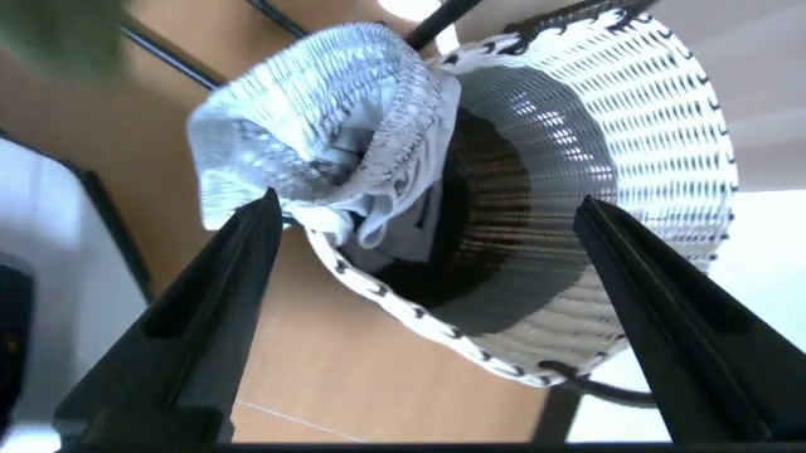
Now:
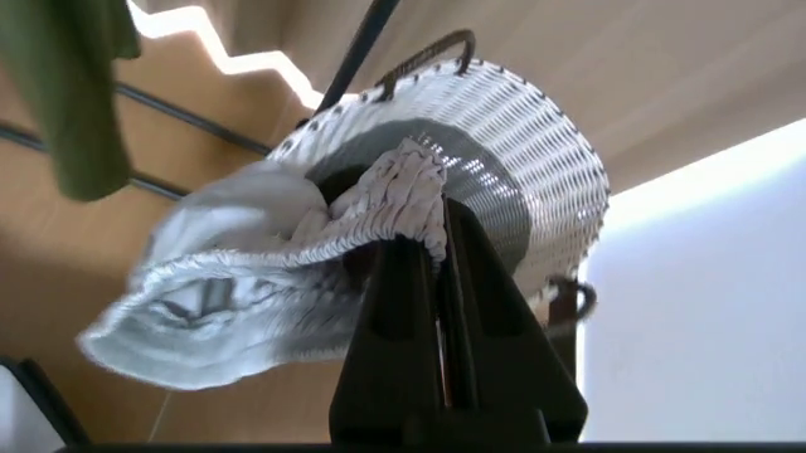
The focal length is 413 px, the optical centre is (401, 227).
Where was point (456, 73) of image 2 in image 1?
[608, 28]
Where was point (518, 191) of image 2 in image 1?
[612, 178]
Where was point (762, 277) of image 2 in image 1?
out of view
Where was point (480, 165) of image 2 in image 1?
[577, 137]
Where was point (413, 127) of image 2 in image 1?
[515, 76]
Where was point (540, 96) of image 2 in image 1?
[701, 79]
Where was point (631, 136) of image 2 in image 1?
[763, 138]
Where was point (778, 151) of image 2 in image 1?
out of view
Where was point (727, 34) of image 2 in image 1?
out of view
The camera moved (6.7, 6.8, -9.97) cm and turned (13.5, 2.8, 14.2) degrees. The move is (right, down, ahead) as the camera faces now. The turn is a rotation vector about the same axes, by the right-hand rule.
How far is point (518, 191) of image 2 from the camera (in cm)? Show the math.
Match in image 1: (612, 178)
Lens distortion: small
Corrected for the turn = (612, 178) rotated by (-13.5, -2.8, -14.2) degrees = (579, 229)
Disparity in x = 579 − 518 = 61 px
Pixels from centre = 579 − 401 = 178 px
Depth = (focal length × move right − pixels from centre × move ahead) / disparity = (413 × 6.7 − 178 × (-9.97)) / 61 = (2767.1 − (-1774.66)) / 61 = 4541.76 / 61 = 74.5 cm
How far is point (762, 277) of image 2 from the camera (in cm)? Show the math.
Match in image 1: out of view, so can't triangulate
Depth ≈ 71.0 cm
